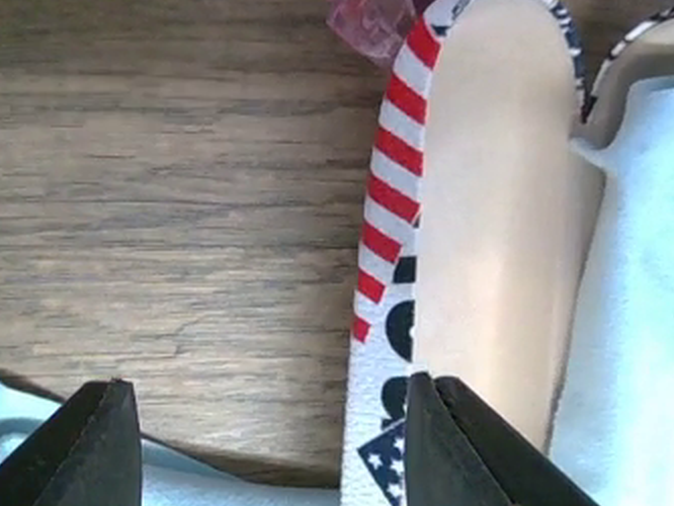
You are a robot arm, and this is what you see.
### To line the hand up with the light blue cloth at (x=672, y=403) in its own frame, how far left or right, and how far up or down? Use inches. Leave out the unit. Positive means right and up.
(3.0, -1.5)

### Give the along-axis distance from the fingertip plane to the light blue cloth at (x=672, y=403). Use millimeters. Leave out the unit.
45

